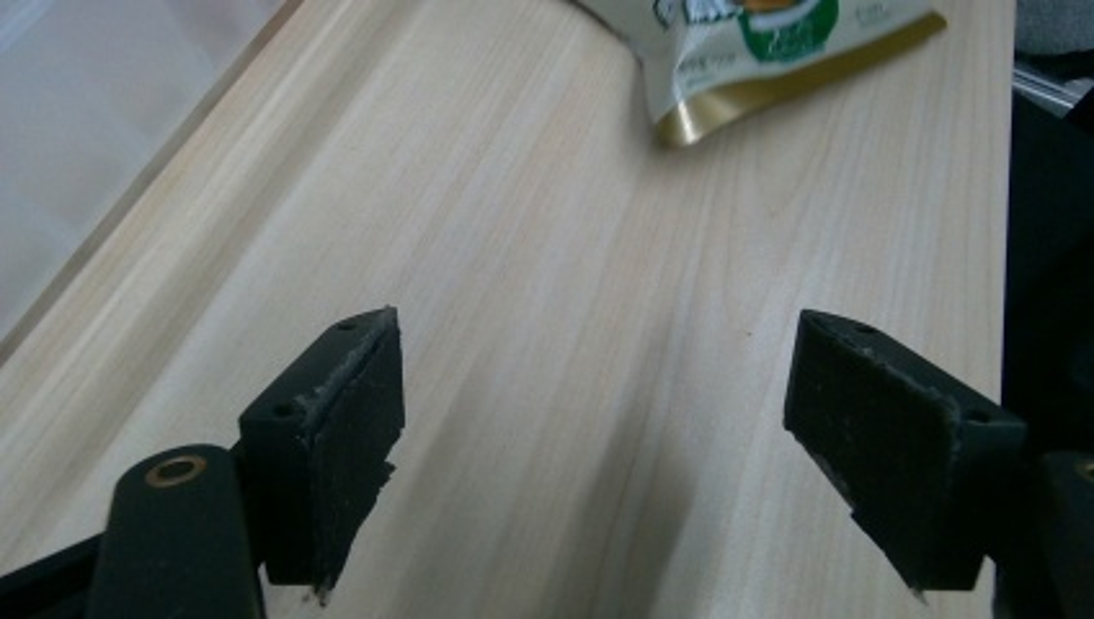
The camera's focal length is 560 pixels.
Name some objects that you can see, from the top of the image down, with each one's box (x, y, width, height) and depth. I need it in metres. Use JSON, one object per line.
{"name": "green and gold snack bag", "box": [578, 0, 366, 147], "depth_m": 0.152}
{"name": "translucent white plastic bin", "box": [0, 0, 284, 340], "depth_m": 0.109}

